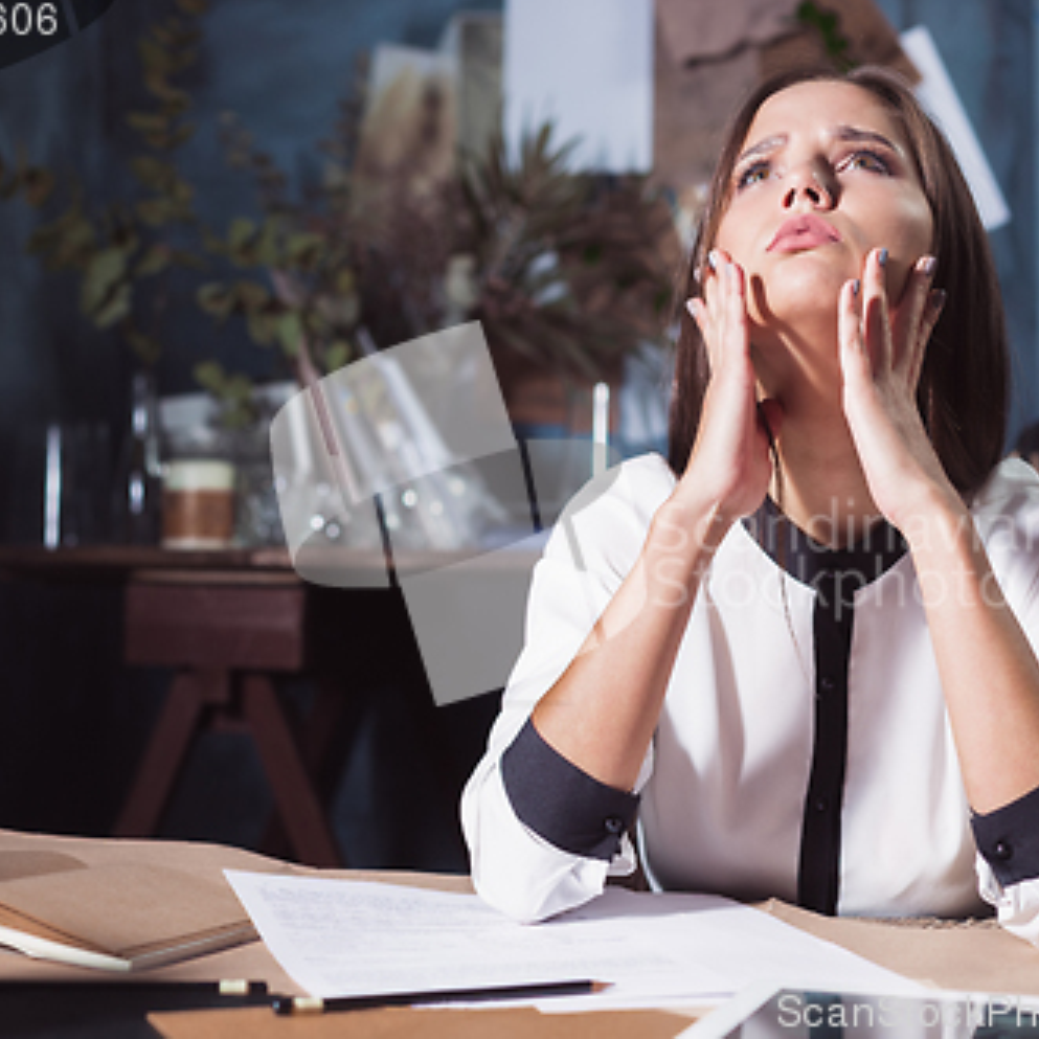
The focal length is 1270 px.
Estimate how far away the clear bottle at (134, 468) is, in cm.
204.1
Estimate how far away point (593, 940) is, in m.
0.657
